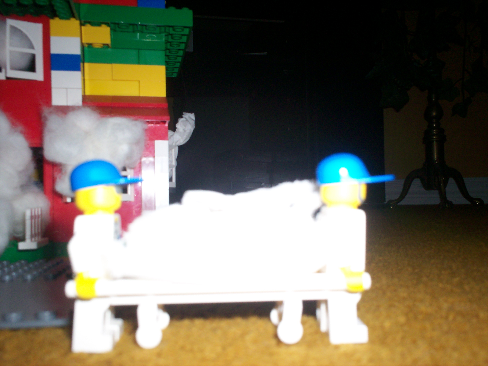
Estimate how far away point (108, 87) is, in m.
0.307
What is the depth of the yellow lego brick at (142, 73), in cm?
31.6
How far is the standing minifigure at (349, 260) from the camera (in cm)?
11.5
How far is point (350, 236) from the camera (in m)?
0.107
